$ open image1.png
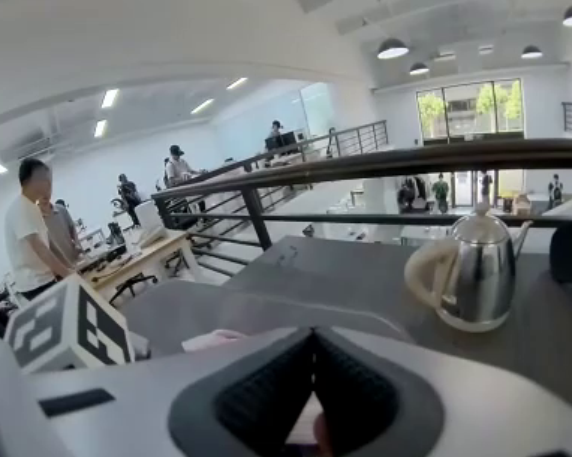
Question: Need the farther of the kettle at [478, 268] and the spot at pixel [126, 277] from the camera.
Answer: The spot at pixel [126, 277].

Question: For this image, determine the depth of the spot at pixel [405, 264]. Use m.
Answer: 0.57 m.

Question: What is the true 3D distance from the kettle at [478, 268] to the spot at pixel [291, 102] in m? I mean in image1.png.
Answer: 5.72 m.

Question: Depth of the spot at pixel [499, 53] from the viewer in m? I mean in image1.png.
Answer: 3.19 m.

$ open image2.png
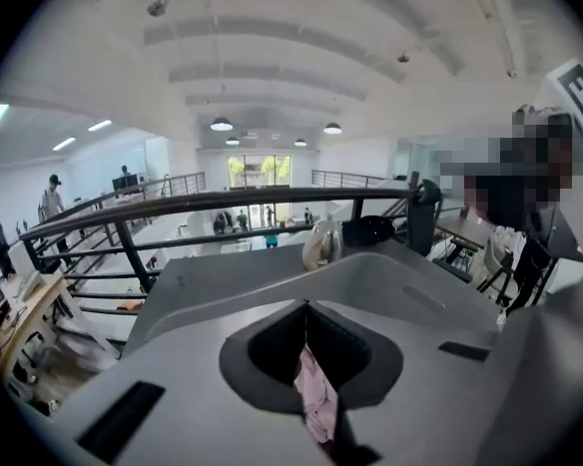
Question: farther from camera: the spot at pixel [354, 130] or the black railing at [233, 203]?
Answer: The spot at pixel [354, 130].

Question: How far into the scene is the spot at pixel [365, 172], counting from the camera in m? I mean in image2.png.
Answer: 4.58 m.

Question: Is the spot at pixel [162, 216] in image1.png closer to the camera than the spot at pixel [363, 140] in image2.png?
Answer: Yes.

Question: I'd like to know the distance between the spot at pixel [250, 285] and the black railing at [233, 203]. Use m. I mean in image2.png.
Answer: 0.41 m.

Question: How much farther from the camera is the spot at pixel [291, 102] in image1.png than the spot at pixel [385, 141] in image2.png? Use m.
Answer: 1.47 m.

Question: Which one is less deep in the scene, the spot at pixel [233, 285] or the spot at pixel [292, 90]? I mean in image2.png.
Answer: The spot at pixel [233, 285].

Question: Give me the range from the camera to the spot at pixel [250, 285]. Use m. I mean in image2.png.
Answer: 0.50 m.

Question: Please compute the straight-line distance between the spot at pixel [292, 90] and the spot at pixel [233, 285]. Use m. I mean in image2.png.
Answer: 5.27 m.

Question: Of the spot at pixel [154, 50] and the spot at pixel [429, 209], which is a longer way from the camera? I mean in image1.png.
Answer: The spot at pixel [429, 209].

